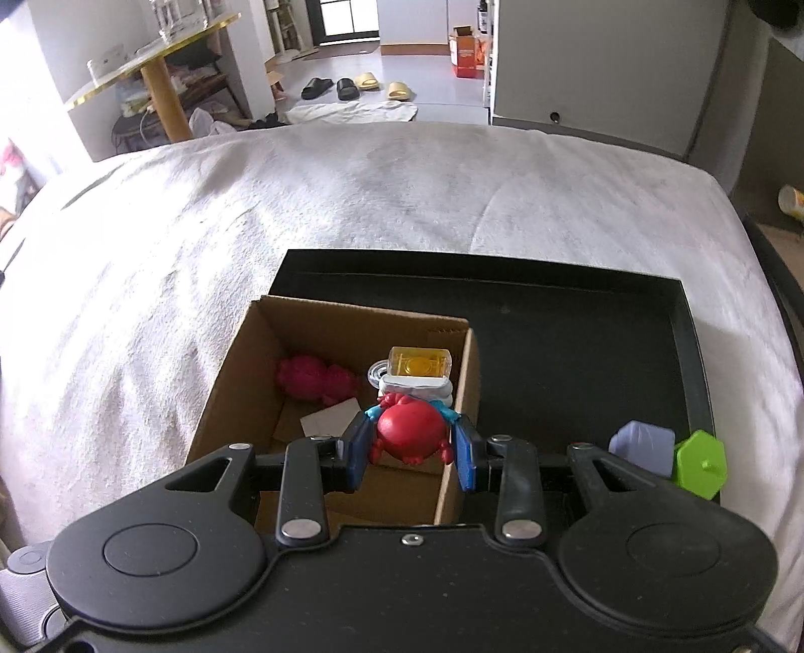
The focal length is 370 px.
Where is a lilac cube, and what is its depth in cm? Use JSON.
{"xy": [646, 445], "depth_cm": 23.7}
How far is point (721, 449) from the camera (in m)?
0.220
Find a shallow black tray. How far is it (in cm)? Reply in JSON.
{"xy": [584, 352], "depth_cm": 33.0}
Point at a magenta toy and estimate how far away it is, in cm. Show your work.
Location: (305, 377)
Edge pixels: (277, 370), (357, 390)
Apparent size = √((357 - 277)² + (390 - 370)²) = 82 px
Physical size ≈ 6.6 cm
Depth = focal length · physical size / apparent size = 370 · 6.6 / 82 = 29.8 cm
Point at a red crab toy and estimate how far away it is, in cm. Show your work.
Location: (411, 429)
Edge pixels: (376, 428), (448, 430)
Apparent size = √((448 - 376)² + (430 - 428)²) = 72 px
Physical size ≈ 2.5 cm
Depth = focal length · physical size / apparent size = 370 · 2.5 / 72 = 12.8 cm
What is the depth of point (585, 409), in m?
0.300
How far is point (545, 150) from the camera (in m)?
0.532
